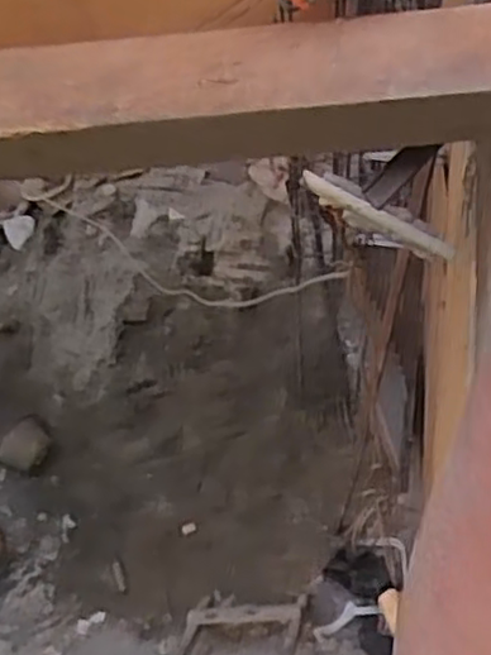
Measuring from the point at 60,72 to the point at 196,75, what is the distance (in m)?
0.081

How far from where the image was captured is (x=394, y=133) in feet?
1.572

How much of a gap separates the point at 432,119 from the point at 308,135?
0.074 m

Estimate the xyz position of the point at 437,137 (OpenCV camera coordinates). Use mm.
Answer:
(115, -115, 483)

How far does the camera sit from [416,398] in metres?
2.920

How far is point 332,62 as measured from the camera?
1.541 feet

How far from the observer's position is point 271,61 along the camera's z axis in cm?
47.7

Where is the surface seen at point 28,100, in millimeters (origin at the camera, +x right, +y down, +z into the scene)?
(-125, -134, 491)

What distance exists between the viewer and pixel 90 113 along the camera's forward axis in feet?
1.567

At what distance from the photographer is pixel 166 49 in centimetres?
49.2

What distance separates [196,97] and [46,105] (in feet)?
0.288

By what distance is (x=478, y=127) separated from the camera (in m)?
0.475

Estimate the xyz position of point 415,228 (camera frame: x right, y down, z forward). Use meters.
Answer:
(0.186, -0.109, 0.888)

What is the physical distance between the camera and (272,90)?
1.526 feet

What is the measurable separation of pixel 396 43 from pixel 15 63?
0.745 ft

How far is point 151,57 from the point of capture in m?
0.489
